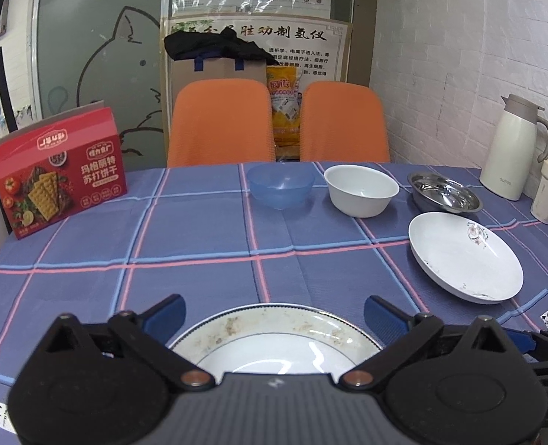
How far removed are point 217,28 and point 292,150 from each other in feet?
2.36

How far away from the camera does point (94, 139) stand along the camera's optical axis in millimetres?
349

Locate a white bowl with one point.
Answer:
(361, 189)

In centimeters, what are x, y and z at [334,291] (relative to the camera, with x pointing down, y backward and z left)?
(6.9, -26.6, -6.1)

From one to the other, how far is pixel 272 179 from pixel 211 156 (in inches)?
21.27

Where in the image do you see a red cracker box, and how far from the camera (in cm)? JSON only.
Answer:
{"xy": [62, 176], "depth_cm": 32.9}

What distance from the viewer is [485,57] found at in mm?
547

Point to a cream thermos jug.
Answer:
(515, 146)

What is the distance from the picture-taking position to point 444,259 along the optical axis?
0.31 metres

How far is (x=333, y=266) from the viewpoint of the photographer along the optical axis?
29.9cm

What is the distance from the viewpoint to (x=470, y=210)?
0.34 metres

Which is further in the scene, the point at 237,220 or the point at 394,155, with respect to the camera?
the point at 394,155

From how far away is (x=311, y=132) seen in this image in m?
0.94

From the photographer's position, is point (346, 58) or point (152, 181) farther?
point (346, 58)

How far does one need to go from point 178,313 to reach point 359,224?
0.995ft

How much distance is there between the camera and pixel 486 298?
0.22m

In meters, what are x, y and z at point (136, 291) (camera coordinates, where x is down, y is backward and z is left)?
(0.069, -0.253, 0.141)

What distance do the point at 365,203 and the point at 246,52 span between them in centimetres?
97.1

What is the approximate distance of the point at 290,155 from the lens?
1200mm

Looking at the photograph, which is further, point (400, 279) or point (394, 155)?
point (394, 155)

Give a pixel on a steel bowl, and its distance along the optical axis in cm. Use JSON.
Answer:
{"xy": [444, 191], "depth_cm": 42.4}

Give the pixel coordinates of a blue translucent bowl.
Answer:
(281,185)
